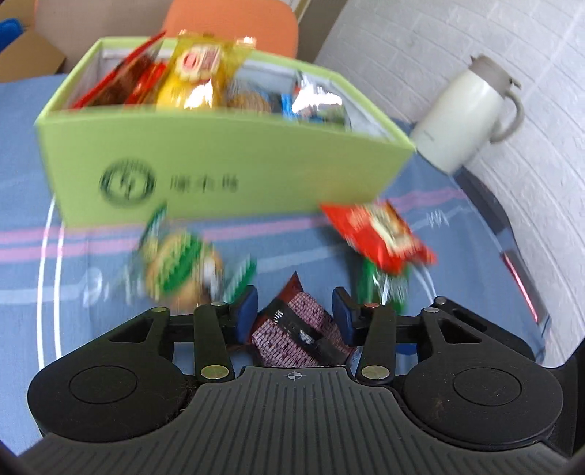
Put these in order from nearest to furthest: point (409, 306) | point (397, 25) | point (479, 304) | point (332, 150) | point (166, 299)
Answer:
point (166, 299) < point (332, 150) < point (409, 306) < point (479, 304) < point (397, 25)

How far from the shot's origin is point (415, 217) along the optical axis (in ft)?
1.08

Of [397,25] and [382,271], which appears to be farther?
[397,25]

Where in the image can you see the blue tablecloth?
(22,292)

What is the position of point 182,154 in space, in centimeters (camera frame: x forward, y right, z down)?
(14.1, -6.6, -4.4)

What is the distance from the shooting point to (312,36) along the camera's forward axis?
0.89 metres

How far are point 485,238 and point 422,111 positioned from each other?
398mm

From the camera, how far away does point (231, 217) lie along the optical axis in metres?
0.21

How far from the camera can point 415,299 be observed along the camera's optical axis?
0.24 m

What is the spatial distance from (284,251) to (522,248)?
0.54 meters

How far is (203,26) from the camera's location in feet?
1.53

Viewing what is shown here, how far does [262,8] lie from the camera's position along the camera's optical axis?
0.50 metres

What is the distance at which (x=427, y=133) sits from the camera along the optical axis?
19.03 inches

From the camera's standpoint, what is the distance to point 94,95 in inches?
4.63

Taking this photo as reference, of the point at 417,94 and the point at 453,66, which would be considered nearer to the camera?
the point at 453,66

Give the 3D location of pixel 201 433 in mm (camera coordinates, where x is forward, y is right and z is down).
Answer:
(41, -19, 40)

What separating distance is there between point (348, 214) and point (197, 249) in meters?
0.12

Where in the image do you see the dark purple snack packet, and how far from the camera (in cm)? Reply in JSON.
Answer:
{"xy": [293, 336], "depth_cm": 13.0}

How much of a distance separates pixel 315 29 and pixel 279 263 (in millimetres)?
1062
